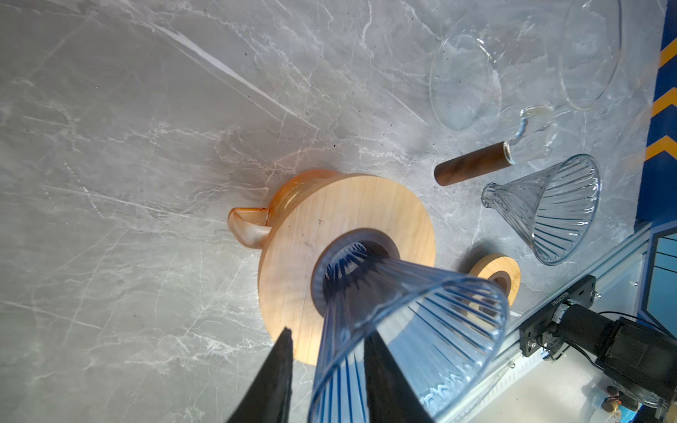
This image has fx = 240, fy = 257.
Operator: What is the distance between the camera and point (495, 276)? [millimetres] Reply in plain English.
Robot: The estimated depth of point (495, 276) from the camera is 318 millimetres.
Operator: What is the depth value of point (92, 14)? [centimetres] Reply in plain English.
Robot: Along the camera's viewing axis, point (92, 14) is 15.3 centimetres out.
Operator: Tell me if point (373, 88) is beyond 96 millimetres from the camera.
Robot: yes
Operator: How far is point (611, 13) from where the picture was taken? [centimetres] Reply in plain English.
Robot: The distance from the camera to point (611, 13) is 32.8 centimetres.
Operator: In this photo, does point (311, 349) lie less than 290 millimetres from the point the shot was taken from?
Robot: yes
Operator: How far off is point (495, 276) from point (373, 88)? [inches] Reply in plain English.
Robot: Point (373, 88) and point (495, 276) are 11.0 inches apart.
